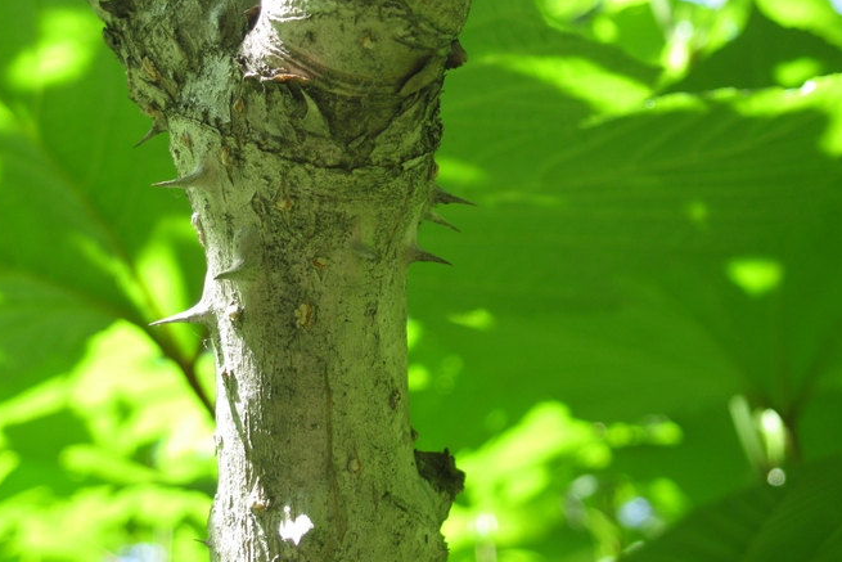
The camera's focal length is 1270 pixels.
- What's the camera's distance to the thin twig at (180, 363) (cm)? Answer in JSON.
- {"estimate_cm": 23.8}
